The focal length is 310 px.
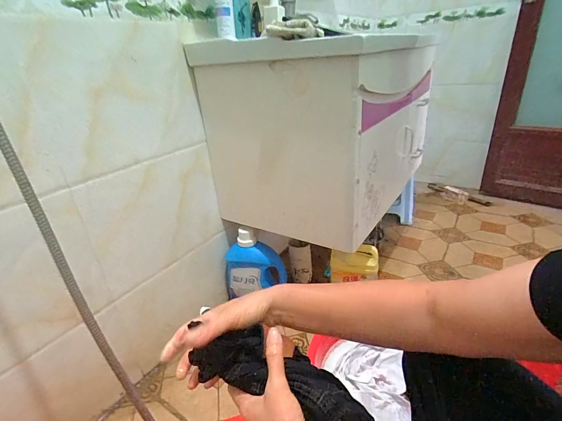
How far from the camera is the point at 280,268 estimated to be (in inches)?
40.13

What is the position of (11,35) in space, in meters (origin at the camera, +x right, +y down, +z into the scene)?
(-0.434, -0.282, 0.508)

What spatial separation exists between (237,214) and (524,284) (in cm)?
76.4

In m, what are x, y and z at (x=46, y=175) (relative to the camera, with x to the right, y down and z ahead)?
(-0.433, -0.064, 0.582)

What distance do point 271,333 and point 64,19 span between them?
639 millimetres

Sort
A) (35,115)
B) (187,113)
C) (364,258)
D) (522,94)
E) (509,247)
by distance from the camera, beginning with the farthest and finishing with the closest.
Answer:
(522,94), (509,247), (364,258), (187,113), (35,115)

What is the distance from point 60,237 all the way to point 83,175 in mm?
131

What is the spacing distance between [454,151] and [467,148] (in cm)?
6.3

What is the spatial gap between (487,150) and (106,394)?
197.2 centimetres

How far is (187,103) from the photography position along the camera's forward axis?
32.39 inches

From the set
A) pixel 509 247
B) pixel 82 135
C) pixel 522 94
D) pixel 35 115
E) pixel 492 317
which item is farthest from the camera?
pixel 522 94

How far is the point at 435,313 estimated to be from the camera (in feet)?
1.25

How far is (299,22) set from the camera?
0.58 metres

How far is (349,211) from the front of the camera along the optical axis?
0.79 m

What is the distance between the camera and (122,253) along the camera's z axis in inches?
29.19

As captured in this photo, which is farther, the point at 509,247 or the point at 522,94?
the point at 522,94

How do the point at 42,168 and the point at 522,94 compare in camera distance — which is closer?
the point at 42,168

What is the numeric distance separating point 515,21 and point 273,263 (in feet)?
4.91

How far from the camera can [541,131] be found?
142.7 centimetres

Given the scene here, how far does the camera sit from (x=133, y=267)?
77.8 centimetres

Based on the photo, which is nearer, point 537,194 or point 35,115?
point 35,115

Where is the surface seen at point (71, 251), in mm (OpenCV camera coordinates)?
(-427, 83, 642)

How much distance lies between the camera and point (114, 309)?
76.2 centimetres
